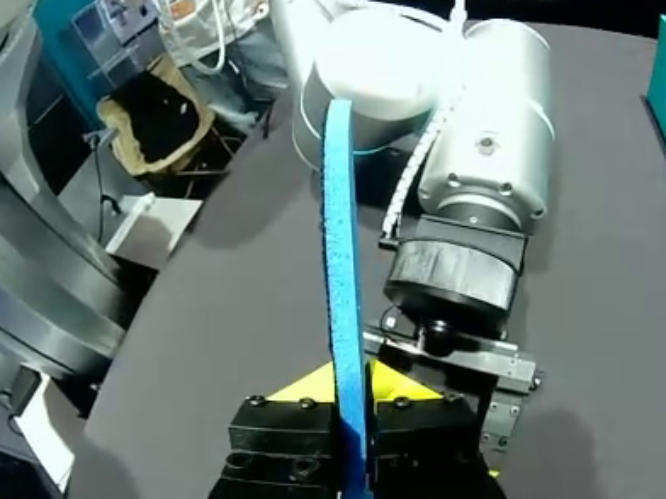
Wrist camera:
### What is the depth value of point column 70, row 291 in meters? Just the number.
0.549

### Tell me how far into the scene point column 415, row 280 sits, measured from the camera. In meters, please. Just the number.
0.166

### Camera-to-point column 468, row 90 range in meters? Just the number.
0.233

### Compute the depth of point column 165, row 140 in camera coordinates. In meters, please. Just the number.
1.692

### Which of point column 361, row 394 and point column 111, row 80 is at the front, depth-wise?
point column 361, row 394

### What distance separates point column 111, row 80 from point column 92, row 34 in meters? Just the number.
0.318

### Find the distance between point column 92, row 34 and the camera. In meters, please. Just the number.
1.416

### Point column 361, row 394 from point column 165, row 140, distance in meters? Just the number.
1.929

